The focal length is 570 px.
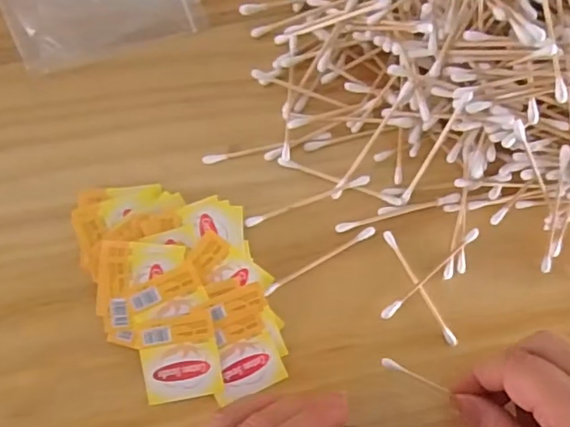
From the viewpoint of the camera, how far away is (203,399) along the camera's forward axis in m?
0.293

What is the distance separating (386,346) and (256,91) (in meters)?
0.161

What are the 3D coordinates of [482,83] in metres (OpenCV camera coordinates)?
(0.100, -0.065, 0.296)

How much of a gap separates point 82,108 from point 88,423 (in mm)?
172

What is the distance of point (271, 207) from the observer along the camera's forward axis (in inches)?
12.50

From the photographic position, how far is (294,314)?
0.306 meters

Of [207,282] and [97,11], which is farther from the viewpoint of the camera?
[97,11]

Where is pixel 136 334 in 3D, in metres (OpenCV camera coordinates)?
(-0.076, 0.063, 0.295)

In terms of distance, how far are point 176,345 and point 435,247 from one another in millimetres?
150

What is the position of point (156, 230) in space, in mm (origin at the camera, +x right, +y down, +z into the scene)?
(-67, 10, 309)

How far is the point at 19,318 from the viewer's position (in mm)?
301

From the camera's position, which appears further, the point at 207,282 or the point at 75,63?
the point at 75,63

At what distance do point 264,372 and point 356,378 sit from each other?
1.94 inches

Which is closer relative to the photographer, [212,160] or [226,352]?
[226,352]

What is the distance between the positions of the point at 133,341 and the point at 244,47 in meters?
0.176

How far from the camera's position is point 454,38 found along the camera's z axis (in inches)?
11.65

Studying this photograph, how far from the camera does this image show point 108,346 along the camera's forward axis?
0.985ft

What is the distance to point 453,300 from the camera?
310 mm

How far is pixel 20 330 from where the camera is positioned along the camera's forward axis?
0.299 metres

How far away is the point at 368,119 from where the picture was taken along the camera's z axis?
1.078 ft

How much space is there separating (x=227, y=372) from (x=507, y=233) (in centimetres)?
17.3
